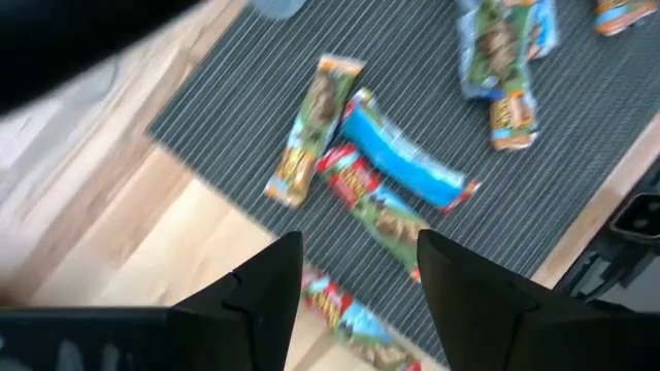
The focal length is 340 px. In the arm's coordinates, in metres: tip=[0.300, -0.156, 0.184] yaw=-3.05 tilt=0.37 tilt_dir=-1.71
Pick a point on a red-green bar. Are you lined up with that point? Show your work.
Red-green bar: pixel (376, 210)
Where the gripper would land: (326, 212)
Error right in the picture ≈ 0.041 m
Error up in the picture ≈ 0.003 m
Picture right, in the arm's axes = (cos(yaw), sin(yaw)) = (cos(-3.05), sin(-3.05)) = (-0.996, -0.091)
Picture up, in the arm's axes = (-sin(yaw), cos(yaw)) = (0.091, -0.996)
Move = error right * picture right + error up * picture up = 0.041 * (-0.996, -0.091) + 0.003 * (0.091, -0.996) = (-0.041, -0.007) m
Goal = tip + move = (0.300, -0.156) + (-0.041, -0.007) = (0.259, -0.163) m
Length of the move = sqrt((-0.041)^2 + (-0.007)^2) = 0.042 m
Lined up (within 0.02 m)? 0.042 >= 0.02, so no
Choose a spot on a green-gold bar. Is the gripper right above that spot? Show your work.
Green-gold bar: pixel (314, 130)
Where the gripper would land: (326, 212)
Error right in the picture ≈ -0.012 m
Error up in the picture ≈ 0.070 m
Picture right, in the arm's axes = (cos(yaw), sin(yaw)) = (cos(-3.05), sin(-3.05)) = (-0.996, -0.091)
Picture up, in the arm's axes = (-sin(yaw), cos(yaw)) = (0.091, -0.996)
Move = error right * picture right + error up * picture up = -0.012 * (-0.996, -0.091) + 0.070 * (0.091, -0.996) = (0.018, -0.069) m
Goal = tip + move = (0.300, -0.156) + (0.018, -0.069) = (0.318, -0.225) m
Length of the move = sqrt(0.018^2 + (-0.069)^2) = 0.071 m
Lined up (within 0.02 m)? 0.071 >= 0.02, so no
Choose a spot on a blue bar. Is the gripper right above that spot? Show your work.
Blue bar: pixel (406, 164)
Where the gripper would land: (326, 212)
Error right in the picture ≈ 0.067 m
Error up in the picture ≈ 0.042 m
Picture right, in the arm's axes = (cos(yaw), sin(yaw)) = (cos(-3.05), sin(-3.05)) = (-0.996, -0.091)
Picture up, in the arm's axes = (-sin(yaw), cos(yaw)) = (0.091, -0.996)
Move = error right * picture right + error up * picture up = 0.067 * (-0.996, -0.091) + 0.042 * (0.091, -0.996) = (-0.063, -0.048) m
Goal = tip + move = (0.300, -0.156) + (-0.063, -0.048) = (0.237, -0.204) m
Length of the move = sqrt((-0.063)^2 + (-0.048)^2) = 0.079 m
Lined up (within 0.02 m)? 0.079 >= 0.02, so no
